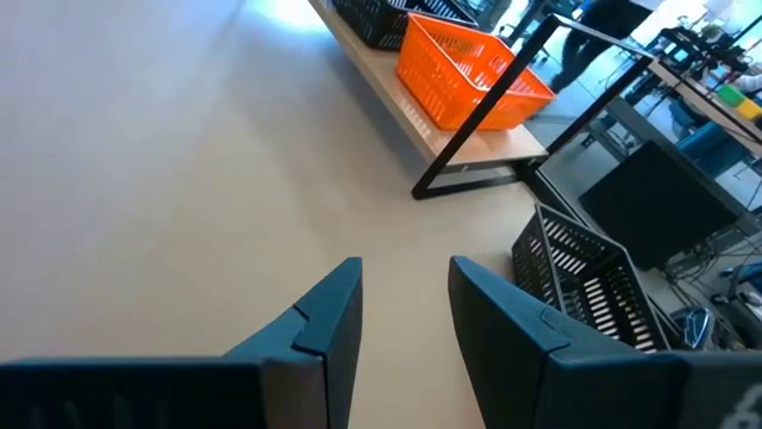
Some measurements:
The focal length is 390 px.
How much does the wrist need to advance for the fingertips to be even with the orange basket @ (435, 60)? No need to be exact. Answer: 11in
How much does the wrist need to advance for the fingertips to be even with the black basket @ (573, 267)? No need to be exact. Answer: 10in
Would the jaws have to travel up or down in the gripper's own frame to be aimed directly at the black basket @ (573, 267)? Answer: down
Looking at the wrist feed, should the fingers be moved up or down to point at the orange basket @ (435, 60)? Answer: up
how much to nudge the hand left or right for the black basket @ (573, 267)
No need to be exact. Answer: 7in to the right
